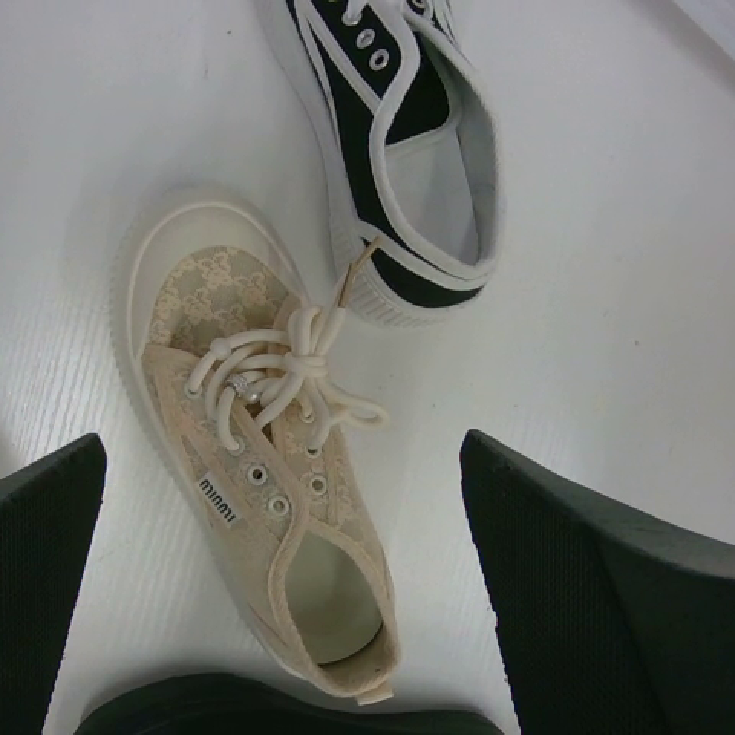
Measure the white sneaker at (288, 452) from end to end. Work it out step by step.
True size ≈ 23.5 cm
Endpoints: (158, 206), (398, 658)
Apparent size = √((398 − 158)² + (658 − 206)²) = 512 px
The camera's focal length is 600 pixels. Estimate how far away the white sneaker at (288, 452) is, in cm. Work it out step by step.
Depth = focal length × true size / apparent size = 600 × 23.5 / 512 = 27.5 cm
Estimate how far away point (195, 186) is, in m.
0.313
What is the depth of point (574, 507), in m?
0.094
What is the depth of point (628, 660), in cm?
7.5
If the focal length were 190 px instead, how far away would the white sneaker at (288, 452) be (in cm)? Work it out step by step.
Depth = focal length × true size / apparent size = 190 × 23.5 / 512 = 8.7 cm
